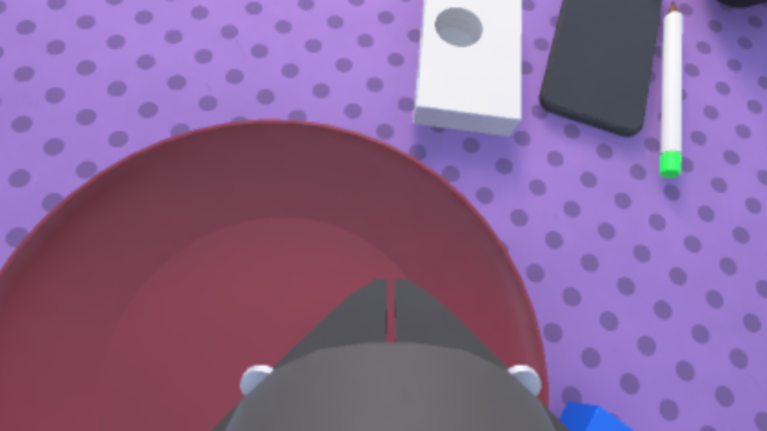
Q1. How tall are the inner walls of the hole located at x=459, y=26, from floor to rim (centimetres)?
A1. Around 2 cm

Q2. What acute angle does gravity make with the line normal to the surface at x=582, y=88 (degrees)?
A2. Around 0 deg

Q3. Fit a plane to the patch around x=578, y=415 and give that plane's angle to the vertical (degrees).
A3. Around 0 deg

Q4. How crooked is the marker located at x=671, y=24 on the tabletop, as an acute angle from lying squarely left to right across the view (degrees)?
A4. Around 78 deg

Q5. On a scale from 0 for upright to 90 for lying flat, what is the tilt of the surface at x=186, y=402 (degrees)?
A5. Around 90 deg

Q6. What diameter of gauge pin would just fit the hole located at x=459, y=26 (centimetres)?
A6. Around 3 cm

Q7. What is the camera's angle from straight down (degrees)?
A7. Around 21 deg

